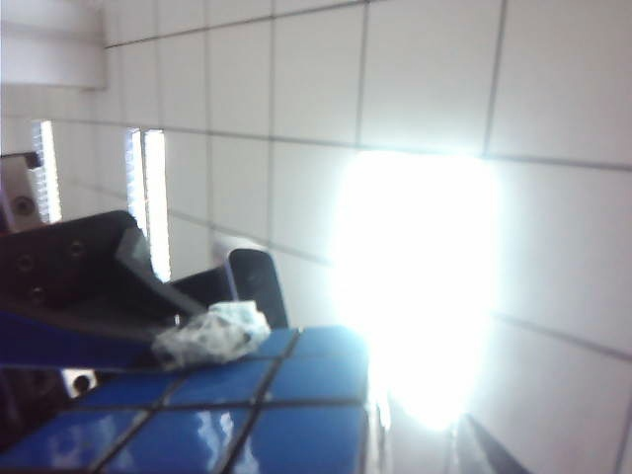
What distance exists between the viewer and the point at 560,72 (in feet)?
4.453

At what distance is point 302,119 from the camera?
2158mm

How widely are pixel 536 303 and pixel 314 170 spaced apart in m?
1.137

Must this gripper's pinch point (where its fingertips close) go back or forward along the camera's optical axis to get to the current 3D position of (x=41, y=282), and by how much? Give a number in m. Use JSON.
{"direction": "forward", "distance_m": 0.042}

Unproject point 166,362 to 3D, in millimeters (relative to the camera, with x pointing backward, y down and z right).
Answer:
(-102, 28, -36)

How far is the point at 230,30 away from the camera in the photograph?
7.835 ft

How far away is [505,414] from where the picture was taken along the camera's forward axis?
5.828ft

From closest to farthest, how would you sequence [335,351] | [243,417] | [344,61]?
1. [243,417]
2. [335,351]
3. [344,61]

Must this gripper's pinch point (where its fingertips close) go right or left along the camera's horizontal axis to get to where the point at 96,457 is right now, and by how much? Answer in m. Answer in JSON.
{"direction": "left", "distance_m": 0.028}

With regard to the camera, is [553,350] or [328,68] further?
[328,68]

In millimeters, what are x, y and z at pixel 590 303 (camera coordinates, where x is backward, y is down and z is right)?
(-1445, 210, 851)

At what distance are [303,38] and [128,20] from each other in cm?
168.7

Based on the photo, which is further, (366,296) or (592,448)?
(366,296)

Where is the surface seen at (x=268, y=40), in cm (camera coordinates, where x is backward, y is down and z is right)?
(-221.0, -96.9, -27.7)

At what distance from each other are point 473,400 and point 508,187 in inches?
35.74

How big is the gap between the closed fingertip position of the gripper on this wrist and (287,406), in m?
0.015

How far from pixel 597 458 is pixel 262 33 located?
227.9cm

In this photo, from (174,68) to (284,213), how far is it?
4.120ft

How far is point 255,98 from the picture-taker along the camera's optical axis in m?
2.358

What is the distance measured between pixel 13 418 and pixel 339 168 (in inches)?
77.22

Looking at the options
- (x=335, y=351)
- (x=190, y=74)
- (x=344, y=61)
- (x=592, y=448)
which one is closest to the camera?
(x=335, y=351)

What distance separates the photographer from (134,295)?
0.137 metres

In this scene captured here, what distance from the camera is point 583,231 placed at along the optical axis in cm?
141.4

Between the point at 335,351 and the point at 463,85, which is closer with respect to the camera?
the point at 335,351

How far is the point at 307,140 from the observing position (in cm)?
216.3

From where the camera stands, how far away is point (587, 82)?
51.72 inches

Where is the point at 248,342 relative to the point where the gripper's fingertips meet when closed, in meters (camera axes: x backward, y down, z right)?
(-0.009, -0.014, -0.008)
